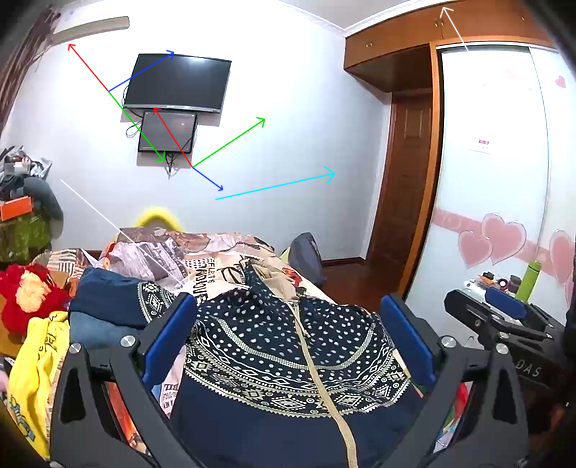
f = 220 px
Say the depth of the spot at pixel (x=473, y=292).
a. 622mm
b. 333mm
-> a
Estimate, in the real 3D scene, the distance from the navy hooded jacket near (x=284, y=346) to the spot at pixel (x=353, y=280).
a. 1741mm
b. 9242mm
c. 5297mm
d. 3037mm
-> a
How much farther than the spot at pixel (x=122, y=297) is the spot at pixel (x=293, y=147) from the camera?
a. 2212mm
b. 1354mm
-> b
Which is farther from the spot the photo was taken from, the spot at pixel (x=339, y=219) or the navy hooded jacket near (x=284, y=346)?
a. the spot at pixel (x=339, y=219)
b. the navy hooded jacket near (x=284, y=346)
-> a
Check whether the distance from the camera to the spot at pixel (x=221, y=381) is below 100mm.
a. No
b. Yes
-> a
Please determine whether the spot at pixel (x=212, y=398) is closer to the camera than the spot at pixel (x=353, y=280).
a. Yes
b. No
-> a
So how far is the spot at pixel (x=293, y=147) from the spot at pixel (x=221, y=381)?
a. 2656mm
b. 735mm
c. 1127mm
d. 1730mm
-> d
